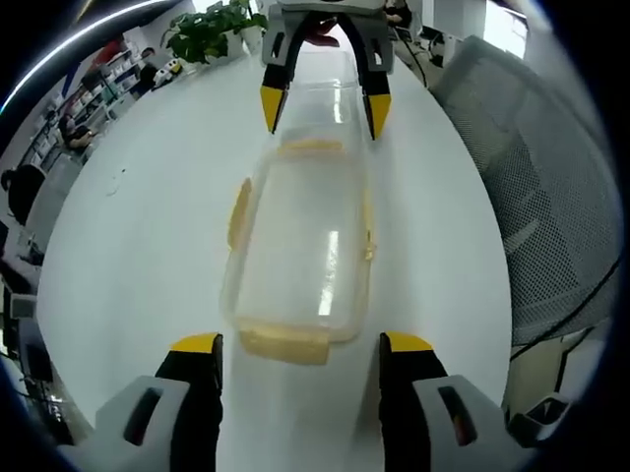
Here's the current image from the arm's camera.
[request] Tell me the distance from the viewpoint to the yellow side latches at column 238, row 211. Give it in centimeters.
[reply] 18.4 centimeters
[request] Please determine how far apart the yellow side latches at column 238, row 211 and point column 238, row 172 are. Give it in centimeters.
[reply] 5.9 centimeters
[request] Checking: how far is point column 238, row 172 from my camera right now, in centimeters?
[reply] 21.4 centimeters
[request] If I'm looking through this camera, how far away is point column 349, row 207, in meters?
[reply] 0.176 meters
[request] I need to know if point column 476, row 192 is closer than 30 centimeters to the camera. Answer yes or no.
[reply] Yes
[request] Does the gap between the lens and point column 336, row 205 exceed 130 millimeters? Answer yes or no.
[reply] Yes
